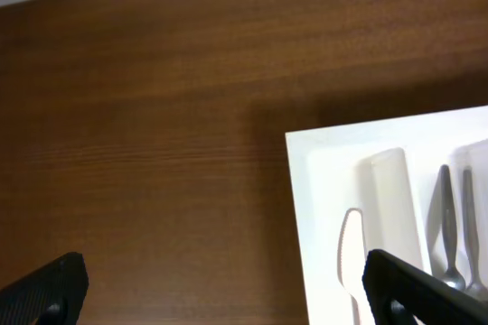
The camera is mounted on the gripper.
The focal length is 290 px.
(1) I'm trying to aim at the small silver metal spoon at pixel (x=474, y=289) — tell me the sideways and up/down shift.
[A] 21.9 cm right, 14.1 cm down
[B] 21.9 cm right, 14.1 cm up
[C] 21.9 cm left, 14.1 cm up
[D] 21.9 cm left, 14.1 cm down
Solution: [A] 21.9 cm right, 14.1 cm down
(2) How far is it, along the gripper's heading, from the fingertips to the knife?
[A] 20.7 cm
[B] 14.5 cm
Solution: [B] 14.5 cm
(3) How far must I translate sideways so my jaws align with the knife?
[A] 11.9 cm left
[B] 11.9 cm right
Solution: [B] 11.9 cm right
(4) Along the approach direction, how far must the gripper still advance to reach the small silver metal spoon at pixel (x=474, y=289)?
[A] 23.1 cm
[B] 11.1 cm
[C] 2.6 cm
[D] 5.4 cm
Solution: [B] 11.1 cm
